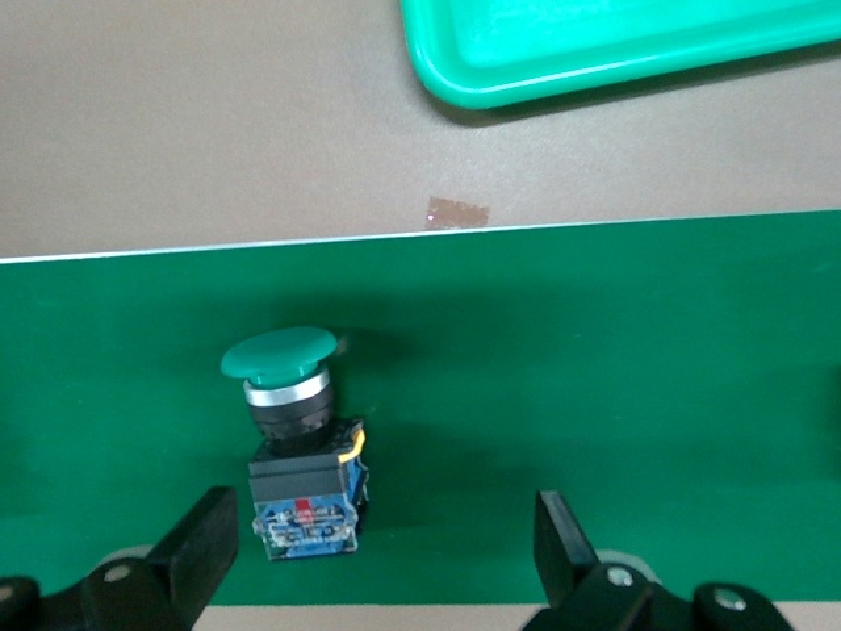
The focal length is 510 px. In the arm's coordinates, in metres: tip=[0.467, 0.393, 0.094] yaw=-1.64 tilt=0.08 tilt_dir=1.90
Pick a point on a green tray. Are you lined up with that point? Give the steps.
Green tray: at (482, 53)
Where the gripper would land: (400, 463)
Error right in the picture ≈ 0.033 m
Error up in the picture ≈ 0.168 m
Picture right, in the arm's axes = (cos(yaw), sin(yaw)) = (cos(-1.64), sin(-1.64)) = (-0.069, -0.998)
Picture up, in the arm's axes = (-sin(yaw), cos(yaw)) = (0.998, -0.069)
Move = error right × picture right + error up × picture up = 0.033 × (-0.069, -0.998) + 0.168 × (0.998, -0.069) = (0.165, -0.045) m
Target = tip + move = (0.467, 0.393) + (0.165, -0.045) = (0.632, 0.348) m
Distance to move = √(0.165² + (-0.045)²) = 0.171 m
Lined up (within 0.02 m)? 0.171 ≥ 0.02, so no
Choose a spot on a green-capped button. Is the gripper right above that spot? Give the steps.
Green-capped button: at (279, 358)
Where the gripper would land: (400, 463)
Error right in the picture ≈ -0.037 m
Error up in the picture ≈ 0.046 m
Picture right, in the arm's axes = (cos(yaw), sin(yaw)) = (cos(-1.64), sin(-1.64)) = (-0.069, -0.998)
Picture up, in the arm's axes = (-sin(yaw), cos(yaw)) = (0.998, -0.069)
Move = error right × picture right + error up × picture up = -0.037 × (-0.069, -0.998) + 0.046 × (0.998, -0.069) = (0.048, 0.034) m
Target = tip + move = (0.467, 0.393) + (0.048, 0.034) = (0.515, 0.427) m
Distance to move = √(0.048² + 0.034²) = 0.059 m
Lined up (within 0.02 m)? 0.059 ≥ 0.02, so no
